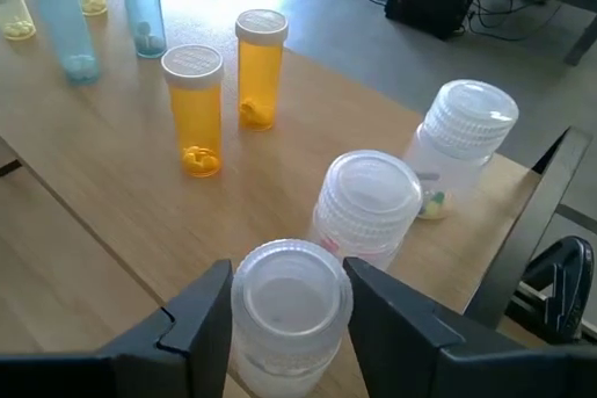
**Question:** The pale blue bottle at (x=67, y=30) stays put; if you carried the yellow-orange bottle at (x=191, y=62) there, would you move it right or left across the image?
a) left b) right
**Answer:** a

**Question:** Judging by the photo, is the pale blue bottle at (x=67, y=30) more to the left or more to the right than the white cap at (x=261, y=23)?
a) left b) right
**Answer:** a

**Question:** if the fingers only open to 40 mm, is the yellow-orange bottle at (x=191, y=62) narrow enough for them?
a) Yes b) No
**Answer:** a

